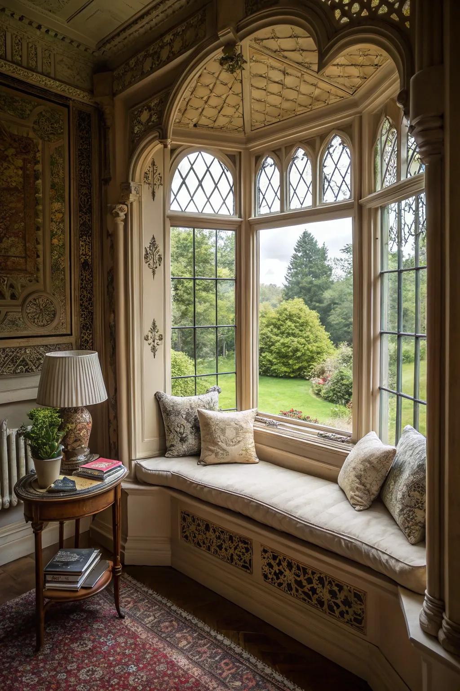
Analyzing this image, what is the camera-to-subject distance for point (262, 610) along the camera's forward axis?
8.61 feet

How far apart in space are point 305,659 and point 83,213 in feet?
10.3

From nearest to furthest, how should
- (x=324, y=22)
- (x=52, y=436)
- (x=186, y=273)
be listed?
1. (x=324, y=22)
2. (x=52, y=436)
3. (x=186, y=273)

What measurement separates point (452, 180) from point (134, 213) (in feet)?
7.62

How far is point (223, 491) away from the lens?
9.27ft

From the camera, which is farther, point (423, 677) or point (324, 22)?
point (324, 22)

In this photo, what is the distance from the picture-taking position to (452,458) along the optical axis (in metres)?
1.64

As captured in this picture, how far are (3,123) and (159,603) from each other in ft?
10.4

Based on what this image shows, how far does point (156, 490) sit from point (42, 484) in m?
0.89

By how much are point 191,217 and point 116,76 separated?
3.65ft

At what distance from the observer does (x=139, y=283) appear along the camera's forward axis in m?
3.41

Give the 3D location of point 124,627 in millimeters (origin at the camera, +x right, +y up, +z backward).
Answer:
(-575, -1535, -2531)

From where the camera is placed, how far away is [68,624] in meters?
2.56

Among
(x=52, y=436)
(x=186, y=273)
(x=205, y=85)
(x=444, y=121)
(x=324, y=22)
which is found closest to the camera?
(x=444, y=121)

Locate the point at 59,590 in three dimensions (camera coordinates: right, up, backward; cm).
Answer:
(-90, -130, -246)

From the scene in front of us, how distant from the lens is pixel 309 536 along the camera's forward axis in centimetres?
236

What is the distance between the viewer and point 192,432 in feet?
11.4

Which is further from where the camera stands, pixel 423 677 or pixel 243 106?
pixel 243 106

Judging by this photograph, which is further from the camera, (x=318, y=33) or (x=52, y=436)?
(x=52, y=436)

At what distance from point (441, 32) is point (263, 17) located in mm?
1093

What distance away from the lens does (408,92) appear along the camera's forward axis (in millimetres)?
1761

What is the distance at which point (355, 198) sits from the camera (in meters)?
3.09

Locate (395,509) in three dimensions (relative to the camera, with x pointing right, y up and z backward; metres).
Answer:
(0.81, -0.80, -2.27)
